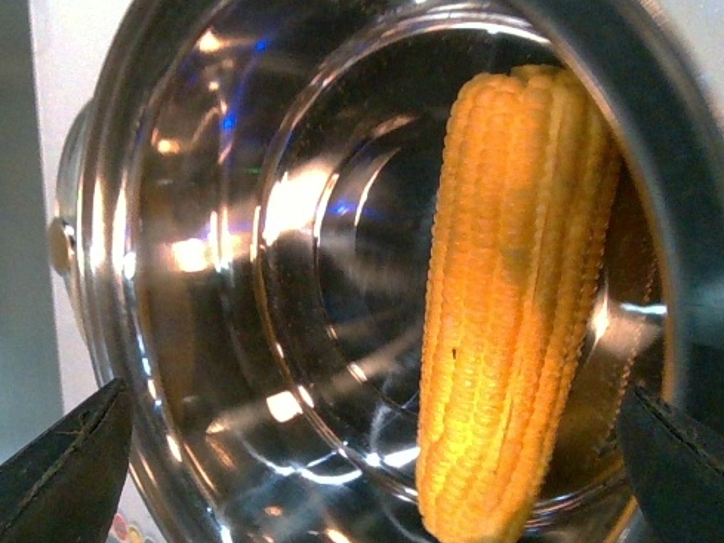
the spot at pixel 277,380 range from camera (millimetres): 287
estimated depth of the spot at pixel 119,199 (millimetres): 226
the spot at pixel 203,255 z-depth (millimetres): 268
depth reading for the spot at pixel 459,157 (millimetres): 178
